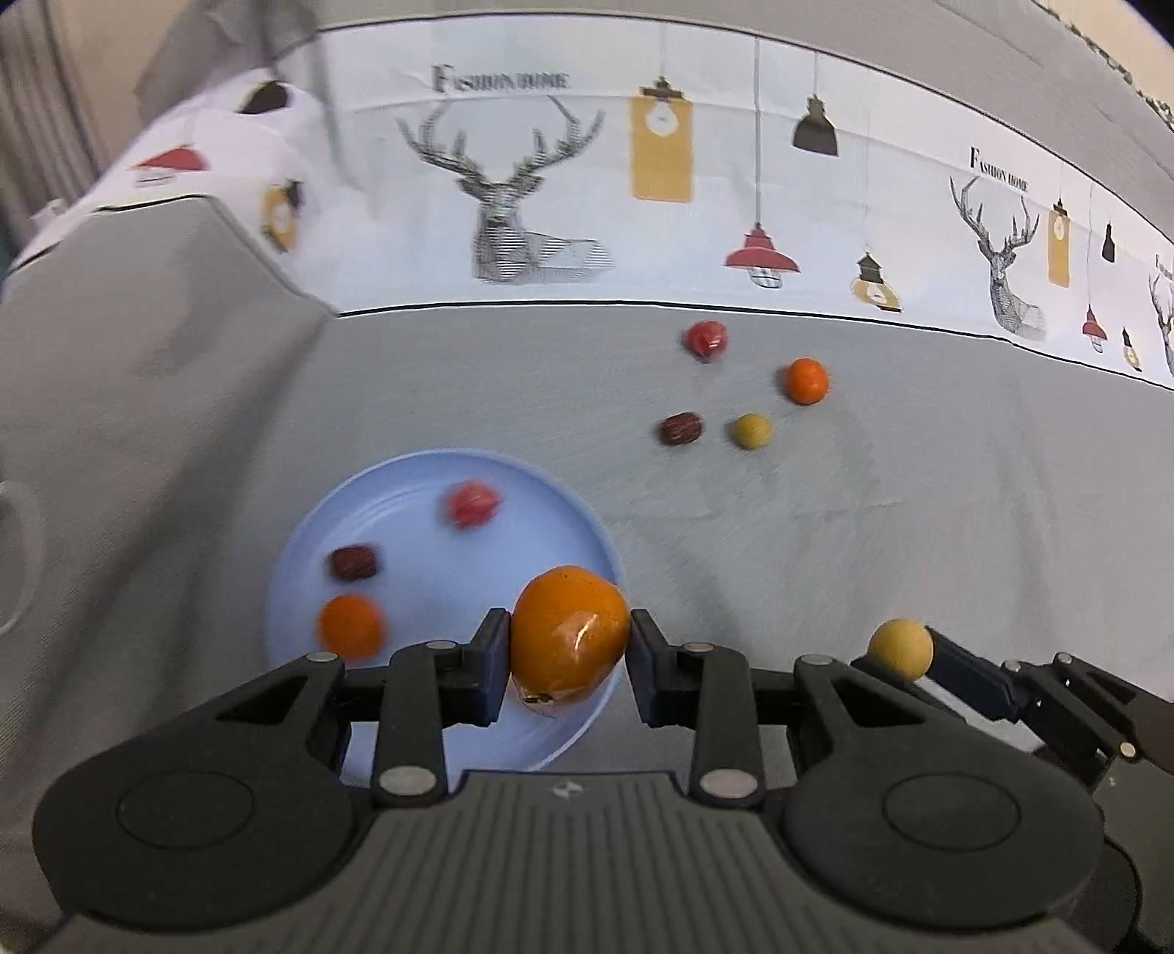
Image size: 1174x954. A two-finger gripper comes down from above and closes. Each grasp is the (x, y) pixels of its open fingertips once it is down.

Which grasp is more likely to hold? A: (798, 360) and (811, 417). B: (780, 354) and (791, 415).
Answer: A

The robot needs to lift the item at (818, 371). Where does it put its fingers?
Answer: [[773, 368], [834, 404]]

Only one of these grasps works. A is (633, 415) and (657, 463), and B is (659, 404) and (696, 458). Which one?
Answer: B

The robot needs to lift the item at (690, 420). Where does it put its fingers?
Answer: [[666, 398], [702, 462]]

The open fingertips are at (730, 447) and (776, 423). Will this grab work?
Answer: Yes

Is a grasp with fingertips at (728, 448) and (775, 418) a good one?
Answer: Yes

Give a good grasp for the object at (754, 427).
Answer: [[729, 443], [775, 423]]

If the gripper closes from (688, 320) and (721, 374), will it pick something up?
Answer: Yes

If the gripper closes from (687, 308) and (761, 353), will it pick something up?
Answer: No

